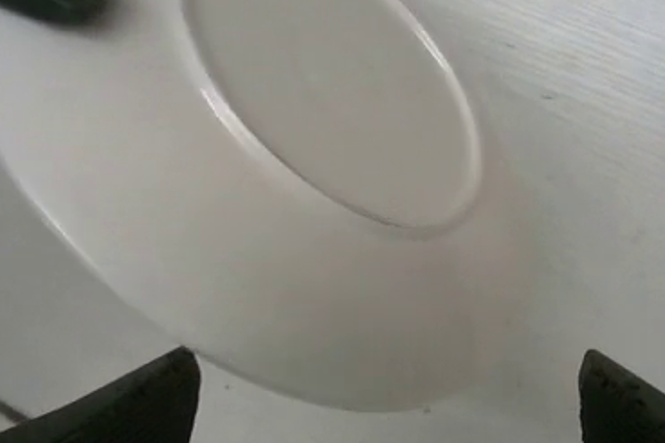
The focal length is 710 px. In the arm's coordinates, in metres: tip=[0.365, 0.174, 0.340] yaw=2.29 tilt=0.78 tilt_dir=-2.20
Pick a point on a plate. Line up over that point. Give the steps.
Plate: pixel (258, 148)
Spot straight below the gripper: (410, 342)
Offset right in the picture ≈ -0.031 m
Offset up in the picture ≈ 0.045 m
Picture right, in the arm's axes = (cos(yaw), sin(yaw)) = (cos(2.29), sin(2.29)) = (-0.659, 0.752)
Picture up, in the arm's axes = (-sin(yaw), cos(yaw)) = (-0.752, -0.659)
Move = offset right × picture right + offset up × picture up = -0.031 × (-0.659, 0.752) + 0.045 × (-0.752, -0.659) = (-0.013, -0.053) m
New position = tip + move = (0.365, 0.174) + (-0.013, -0.053) = (0.352, 0.121) m
Length of the move = √((-0.013)² + (-0.053)²) = 0.055 m
Already lined up (within 0.02 m)? 0.055 ≥ 0.02, so no
